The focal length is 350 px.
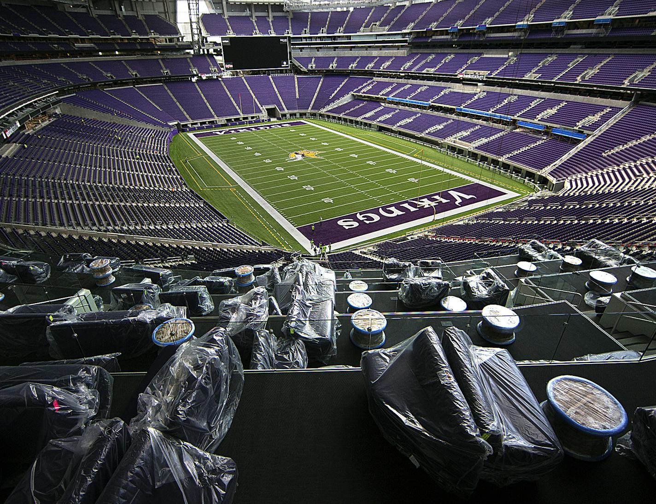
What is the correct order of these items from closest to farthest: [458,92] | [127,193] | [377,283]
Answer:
[377,283] → [127,193] → [458,92]

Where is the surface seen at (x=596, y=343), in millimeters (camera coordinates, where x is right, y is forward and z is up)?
(3984, 5152, -1362)

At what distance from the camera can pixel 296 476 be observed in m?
3.27

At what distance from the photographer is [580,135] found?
99.4ft

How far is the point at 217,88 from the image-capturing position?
56250 millimetres

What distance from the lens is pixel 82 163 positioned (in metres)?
27.2

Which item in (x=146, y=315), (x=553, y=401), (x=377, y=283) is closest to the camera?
(x=553, y=401)

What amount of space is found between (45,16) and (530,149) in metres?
60.5

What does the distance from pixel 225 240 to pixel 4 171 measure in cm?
1527

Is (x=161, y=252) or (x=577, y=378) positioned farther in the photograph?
(x=161, y=252)

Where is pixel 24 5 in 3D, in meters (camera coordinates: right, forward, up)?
(-38.78, 44.38, 31.49)

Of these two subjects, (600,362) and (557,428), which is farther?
(600,362)

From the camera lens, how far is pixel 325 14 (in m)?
65.4

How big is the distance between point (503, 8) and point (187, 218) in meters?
47.8

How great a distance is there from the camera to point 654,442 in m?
3.06

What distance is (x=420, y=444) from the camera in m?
3.04

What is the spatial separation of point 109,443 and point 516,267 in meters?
10.3

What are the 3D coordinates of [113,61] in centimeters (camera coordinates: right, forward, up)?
(-3127, 5069, 2771)

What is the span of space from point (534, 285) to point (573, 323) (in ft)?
8.99

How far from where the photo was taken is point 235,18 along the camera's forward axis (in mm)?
62625

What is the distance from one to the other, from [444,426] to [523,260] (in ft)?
33.2

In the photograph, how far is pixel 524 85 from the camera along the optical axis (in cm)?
3862
